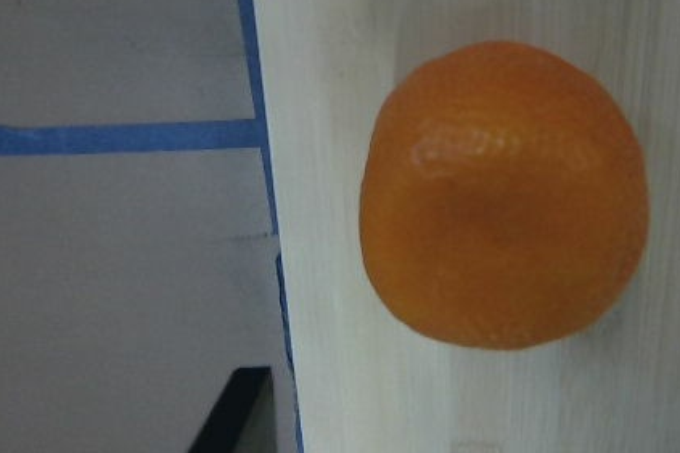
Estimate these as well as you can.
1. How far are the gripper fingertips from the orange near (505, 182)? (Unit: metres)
0.047 m
